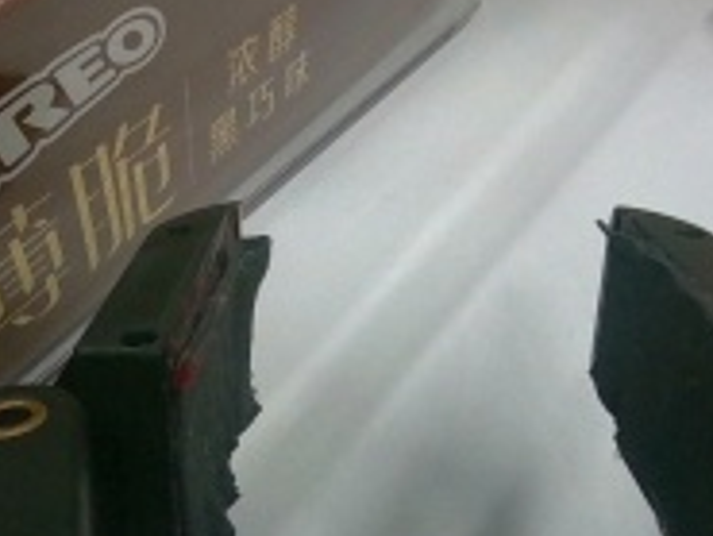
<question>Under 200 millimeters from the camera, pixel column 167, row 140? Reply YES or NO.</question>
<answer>YES.</answer>
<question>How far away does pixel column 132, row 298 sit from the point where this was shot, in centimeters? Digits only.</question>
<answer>7.8</answer>
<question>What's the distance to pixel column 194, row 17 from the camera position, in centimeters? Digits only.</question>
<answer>10.7</answer>
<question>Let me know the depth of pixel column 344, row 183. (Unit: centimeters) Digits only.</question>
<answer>15.1</answer>
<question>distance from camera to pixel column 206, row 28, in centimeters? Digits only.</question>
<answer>10.6</answer>
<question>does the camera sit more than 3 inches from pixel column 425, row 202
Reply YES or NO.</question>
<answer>YES.</answer>
